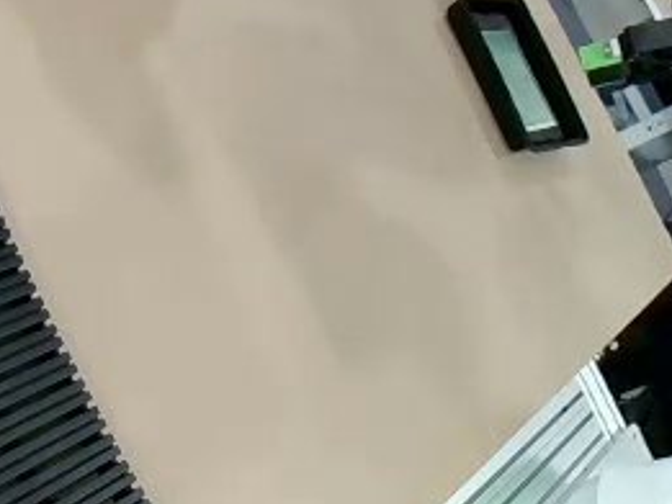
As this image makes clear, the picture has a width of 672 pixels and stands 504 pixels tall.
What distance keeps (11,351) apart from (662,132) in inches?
70.33

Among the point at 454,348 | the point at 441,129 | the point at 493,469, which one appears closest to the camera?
the point at 454,348

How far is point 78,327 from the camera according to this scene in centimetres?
50.7

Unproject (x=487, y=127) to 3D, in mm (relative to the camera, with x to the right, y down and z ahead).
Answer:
(146, -123, 900)

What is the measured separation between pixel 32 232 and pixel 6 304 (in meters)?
0.064

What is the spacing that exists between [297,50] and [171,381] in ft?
1.043

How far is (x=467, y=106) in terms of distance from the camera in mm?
891

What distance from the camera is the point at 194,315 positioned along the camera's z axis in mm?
568

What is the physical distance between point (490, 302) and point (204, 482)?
1.139ft

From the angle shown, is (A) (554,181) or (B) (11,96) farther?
(A) (554,181)

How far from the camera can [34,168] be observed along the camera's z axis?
1.725 ft

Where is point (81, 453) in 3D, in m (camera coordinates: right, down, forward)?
(-0.130, 0.099, 0.451)

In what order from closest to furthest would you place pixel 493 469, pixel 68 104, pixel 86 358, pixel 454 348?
pixel 86 358
pixel 68 104
pixel 454 348
pixel 493 469

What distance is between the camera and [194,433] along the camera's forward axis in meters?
0.531

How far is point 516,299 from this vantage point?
0.819 meters

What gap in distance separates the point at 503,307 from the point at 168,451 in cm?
37.9

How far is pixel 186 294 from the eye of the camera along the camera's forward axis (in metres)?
0.569

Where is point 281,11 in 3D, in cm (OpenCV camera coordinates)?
(-4.7, -19.5, 74.3)

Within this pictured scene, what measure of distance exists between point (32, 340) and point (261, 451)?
16.7 centimetres

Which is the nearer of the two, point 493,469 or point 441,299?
point 441,299

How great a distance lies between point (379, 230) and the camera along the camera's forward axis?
72.3 centimetres

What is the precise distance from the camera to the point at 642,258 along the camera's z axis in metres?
1.033

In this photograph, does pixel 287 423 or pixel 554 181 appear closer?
pixel 287 423
